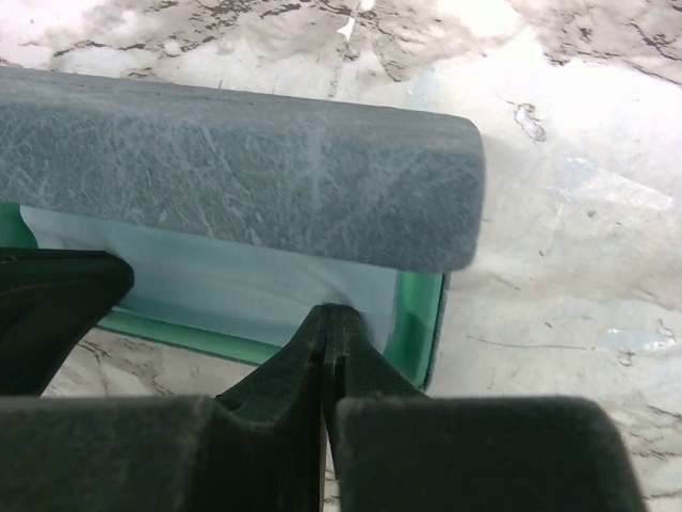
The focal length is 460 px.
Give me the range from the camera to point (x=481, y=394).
15.4 cm
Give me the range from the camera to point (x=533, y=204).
13.7 cm
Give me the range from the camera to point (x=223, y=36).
15.1 cm
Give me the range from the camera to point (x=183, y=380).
17.6 cm
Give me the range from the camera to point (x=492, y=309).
14.4 cm
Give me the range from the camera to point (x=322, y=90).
14.6 cm
